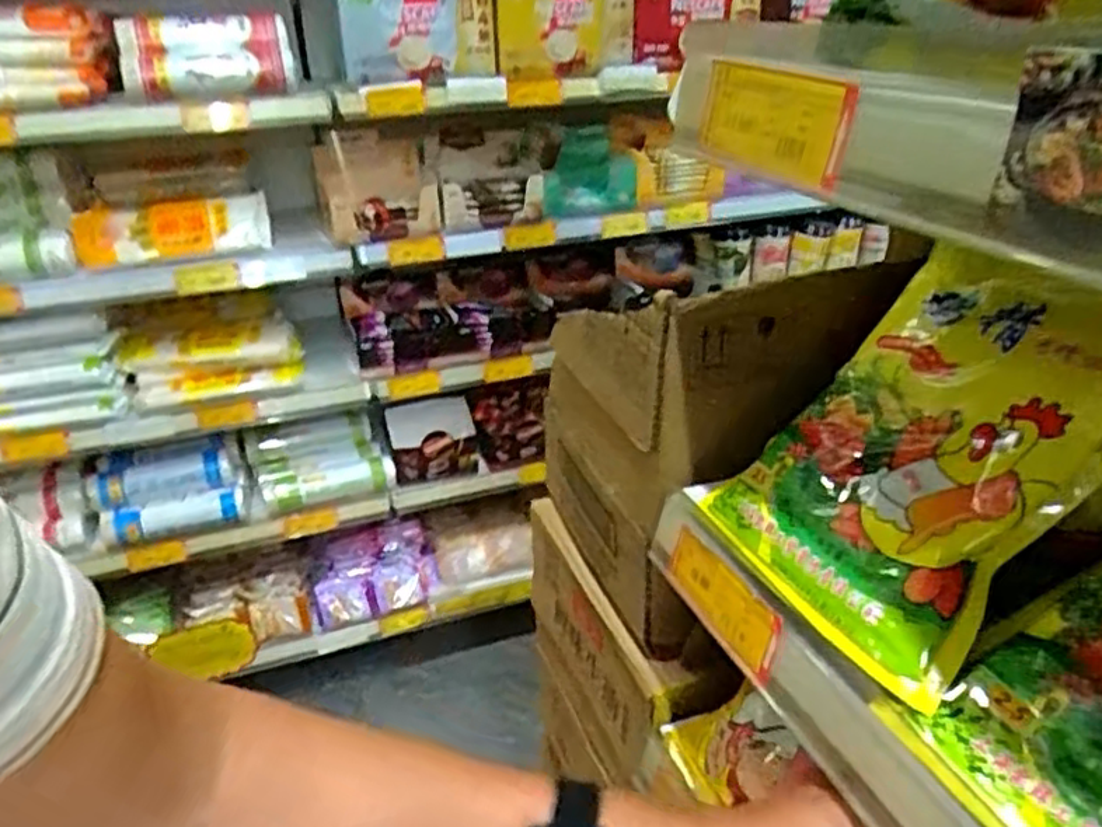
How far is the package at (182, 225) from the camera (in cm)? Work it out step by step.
Edges: (71, 240), (270, 218)
Real size: about 33.0 cm
Size in the image = sqrt((270 - 71)^2 + (240 - 218)^2) = 200 px
Focal length: about 820 px
Depth = focal length * real size / size in the image = 820 * 33.0 / 200 = 135.3 cm
